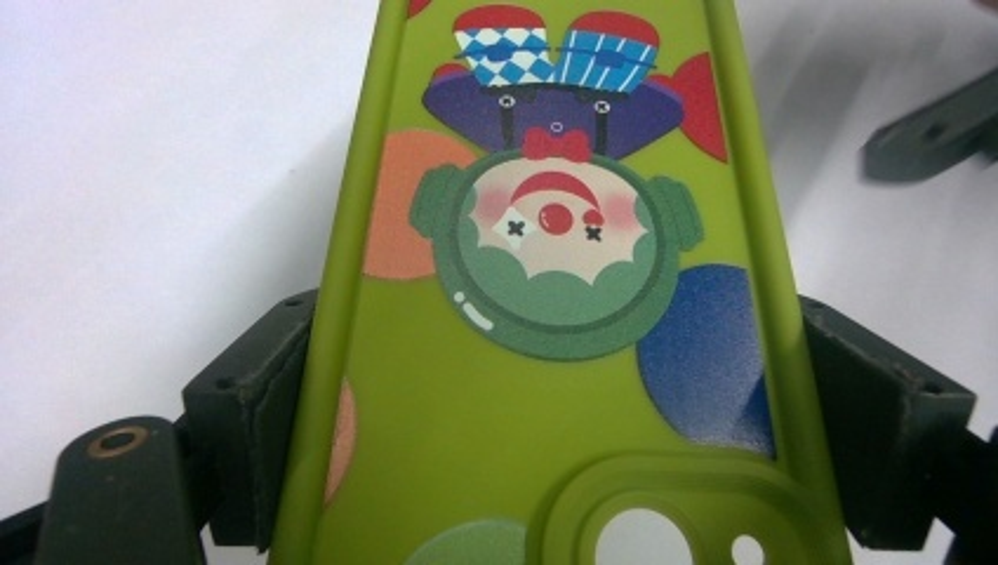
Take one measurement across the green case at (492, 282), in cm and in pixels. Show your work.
True size: about 6.8 cm
Endpoints: (323, 282), (792, 282)
Size in the image = 792 - 323 = 469 px
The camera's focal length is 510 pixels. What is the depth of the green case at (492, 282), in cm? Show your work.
Distance from the camera = focal length * true size / size in the image = 510 * 6.8 / 469 = 7.4 cm
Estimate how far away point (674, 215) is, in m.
0.079
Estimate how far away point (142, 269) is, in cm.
16.2
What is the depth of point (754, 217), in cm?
7.8
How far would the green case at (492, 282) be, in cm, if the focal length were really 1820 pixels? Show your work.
Distance from the camera = focal length * true size / size in the image = 1820 * 6.8 / 469 = 26.4 cm
